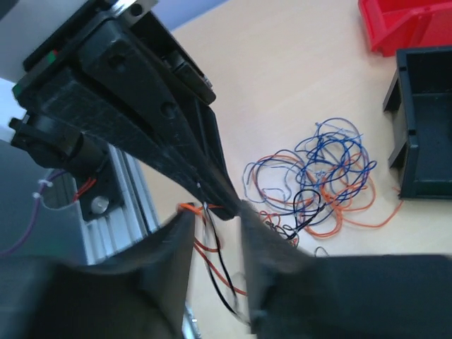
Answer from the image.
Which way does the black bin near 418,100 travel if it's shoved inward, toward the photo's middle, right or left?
Left
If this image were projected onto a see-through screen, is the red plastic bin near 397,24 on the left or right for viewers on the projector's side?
Right
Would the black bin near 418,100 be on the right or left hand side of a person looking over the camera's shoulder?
Right
